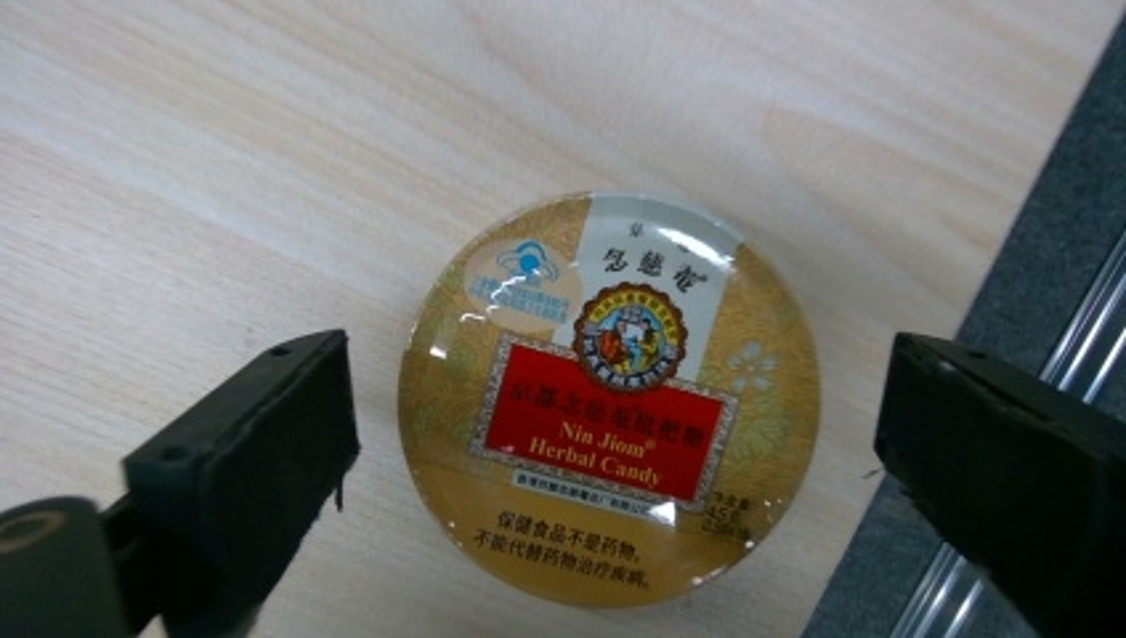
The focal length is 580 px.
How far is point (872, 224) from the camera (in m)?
0.118
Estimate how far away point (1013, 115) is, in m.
0.116
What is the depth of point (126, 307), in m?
0.114
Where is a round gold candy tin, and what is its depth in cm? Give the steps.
Location: (606, 381)
Edges: (399, 400), (816, 400)
Size in the image = 816 − 399 = 417 px
True size ≈ 6.9 cm
Depth = focal length × true size ÷ size in the image = 580 × 6.9 ÷ 417 = 9.6 cm
